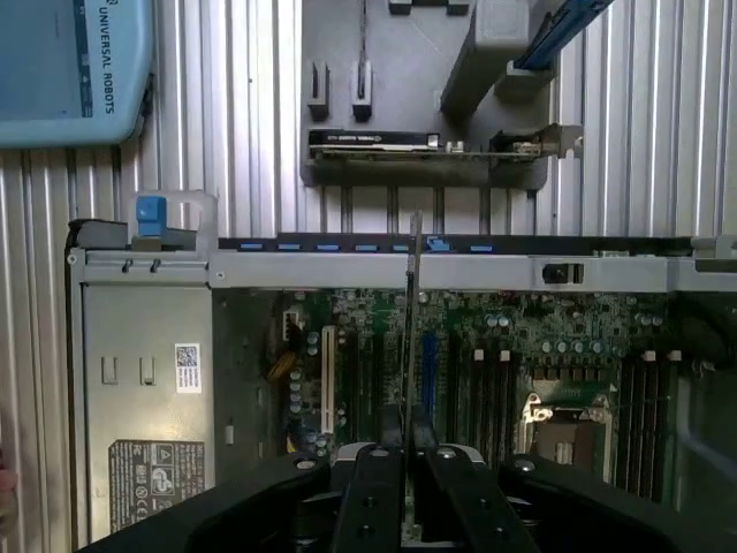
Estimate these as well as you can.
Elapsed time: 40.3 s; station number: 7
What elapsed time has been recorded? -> The recorded elapsed time is 40.3 s.
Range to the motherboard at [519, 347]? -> 37.4 centimeters
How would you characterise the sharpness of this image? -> The image is somewhat soft, with fine details and small text appearing slightly blurred.
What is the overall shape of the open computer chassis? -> Rectangular and box-like
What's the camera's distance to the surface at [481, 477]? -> 9.6 centimeters
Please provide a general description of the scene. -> An open computer chassis with exposed circuitry lies on a ridged metallic surface, with black gripper parts extending into view from the bottom. Above the chassis, a grey fixture holds an expansion card, and part of a light blue device bearing the words "Universal Robots" is visible in the upper left corner.
